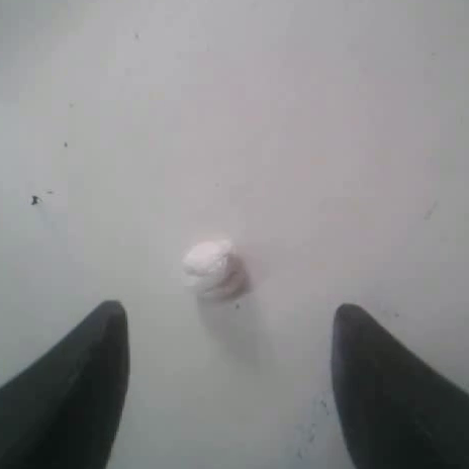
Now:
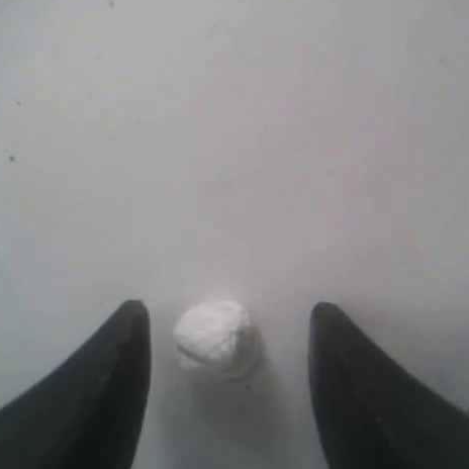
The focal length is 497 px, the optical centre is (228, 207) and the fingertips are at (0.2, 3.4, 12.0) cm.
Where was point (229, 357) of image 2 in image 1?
[221, 276]
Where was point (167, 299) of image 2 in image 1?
[175, 240]
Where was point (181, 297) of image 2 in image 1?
[186, 238]
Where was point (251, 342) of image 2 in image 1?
[238, 267]
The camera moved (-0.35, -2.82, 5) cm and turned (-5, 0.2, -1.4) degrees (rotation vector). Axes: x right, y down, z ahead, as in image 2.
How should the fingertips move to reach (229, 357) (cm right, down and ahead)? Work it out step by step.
In image 1: (221, 276)
Lens distortion: small
With the camera's turn undone = (221, 276) rotated by (5, -0.2, 1.4) degrees = (218, 232)
Disparity in y = 232 - 357 = -125 px
Pixels from centre = 232 - 207 = 25 px
Depth = (focal length * move down - pixels from centre * move ahead) / disparity = (497 * (-2.82) - 25 * 5) / (-125) = (-1401.54 - 125) / (-125) = -1526.54 / (-125) = 12.2 cm
Right of the camera = (x - centre x) * depth / focal length = (229 - 228) * 12.2 / 497 = 0.0 cm
Down from the camera = (y - centre y) * depth / focal length = (357 - 207) * 12.2 / 497 = 3.7 cm
Offset = (right, down, depth) - fingertips = (0.0, 3.7, 12.2) - (0.2, 3.4, 12.0) = (-0.2, 0.3, 0.2) cm
Is that point where the fingertips would close? yes
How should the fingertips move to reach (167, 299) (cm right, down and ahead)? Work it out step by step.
In image 1: (175, 240)
Lens distortion: small
With the camera's turn undone = (175, 240) rotated by (5, -0.2, 1.4) degrees = (173, 195)
Disparity in y = 195 - 299 = -104 px
Pixels from centre = 195 - 207 = -12 px
Depth = (focal length * move down - pixels from centre * move ahead) / disparity = (497 * (-2.82) - (-12) * 5) / (-104) = (-1401.54 - (-60)) / (-104) = -1341.54 / (-104) = 12.9 cm
Right of the camera = (x - centre x) * depth / focal length = (167 - 228) * 12.9 / 497 = -1.6 cm
Down from the camera = (y - centre y) * depth / focal length = (299 - 207) * 12.9 / 497 = 2.4 cm
Offset = (right, down, depth) - fingertips = (-1.6, 2.4, 12.9) - (0.2, 3.4, 12.0) = (-1.8, -1.0, 0.9) cm
Is that point where the fingertips would close? maybe
